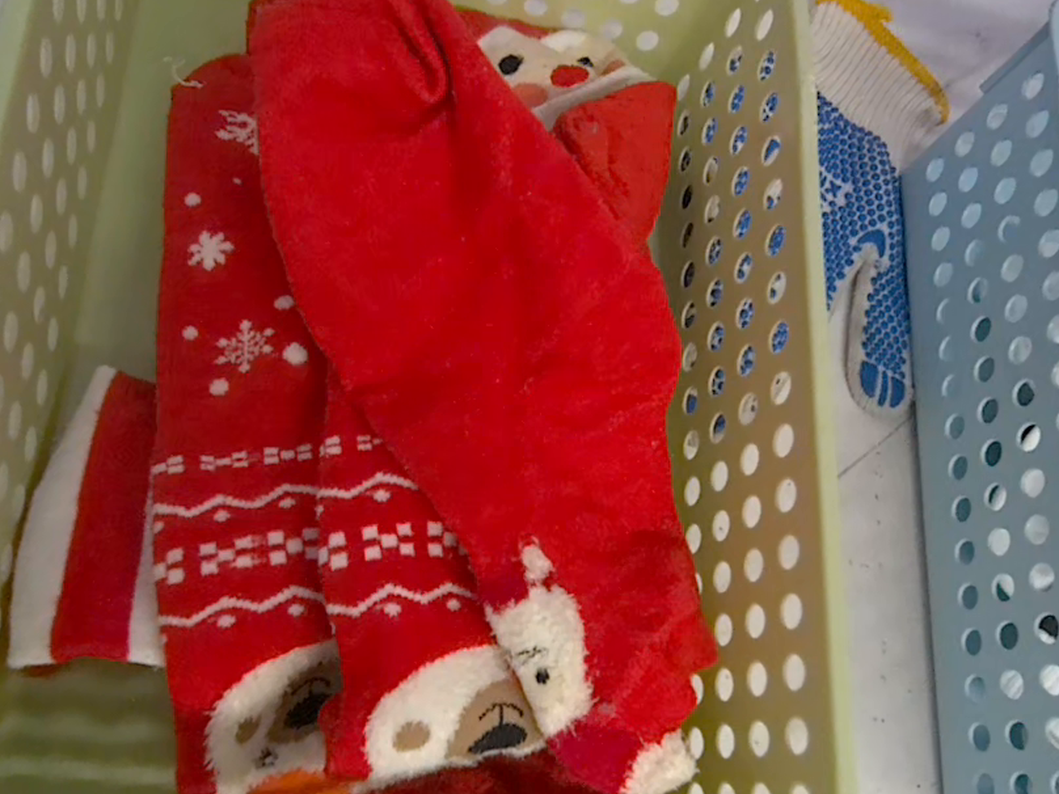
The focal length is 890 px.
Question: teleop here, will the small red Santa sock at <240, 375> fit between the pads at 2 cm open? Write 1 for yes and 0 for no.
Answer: 0

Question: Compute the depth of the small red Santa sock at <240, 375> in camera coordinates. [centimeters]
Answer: 23 cm

